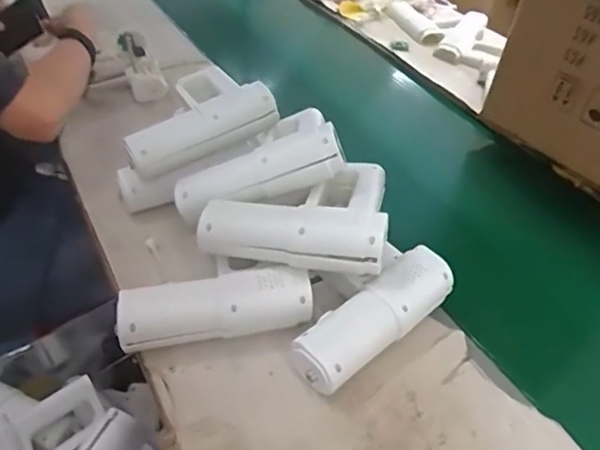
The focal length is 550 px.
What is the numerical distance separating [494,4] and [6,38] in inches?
69.34

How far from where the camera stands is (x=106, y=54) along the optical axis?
3.719 feet

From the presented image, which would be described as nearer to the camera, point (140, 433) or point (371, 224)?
point (371, 224)

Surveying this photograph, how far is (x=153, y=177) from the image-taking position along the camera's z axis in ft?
2.406

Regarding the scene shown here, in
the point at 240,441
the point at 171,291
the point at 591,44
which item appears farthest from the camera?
the point at 591,44

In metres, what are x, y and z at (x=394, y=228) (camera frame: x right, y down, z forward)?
(0.200, 0.008, 1.154)

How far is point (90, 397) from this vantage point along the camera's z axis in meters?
0.836

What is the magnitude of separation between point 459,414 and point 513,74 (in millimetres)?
612

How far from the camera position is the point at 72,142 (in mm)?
902

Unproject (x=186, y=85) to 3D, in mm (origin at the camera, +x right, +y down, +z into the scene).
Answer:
(-185, -228, 893)

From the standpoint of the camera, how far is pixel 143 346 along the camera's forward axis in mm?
579

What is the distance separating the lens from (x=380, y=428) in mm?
548

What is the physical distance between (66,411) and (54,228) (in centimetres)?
32.0

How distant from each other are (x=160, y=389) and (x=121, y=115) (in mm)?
579

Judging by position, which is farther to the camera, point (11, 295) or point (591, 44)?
point (11, 295)

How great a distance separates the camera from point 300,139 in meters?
0.646

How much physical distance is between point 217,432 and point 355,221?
0.263m

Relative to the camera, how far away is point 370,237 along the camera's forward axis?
58.8 cm

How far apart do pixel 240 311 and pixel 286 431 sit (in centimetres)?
13.1

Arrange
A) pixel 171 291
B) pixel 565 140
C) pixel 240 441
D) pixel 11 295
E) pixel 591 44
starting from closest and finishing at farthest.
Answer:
pixel 240 441, pixel 171 291, pixel 591 44, pixel 565 140, pixel 11 295

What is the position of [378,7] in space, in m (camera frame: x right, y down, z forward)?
(0.208, -0.578, 1.448)

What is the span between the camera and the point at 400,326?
1.935 feet
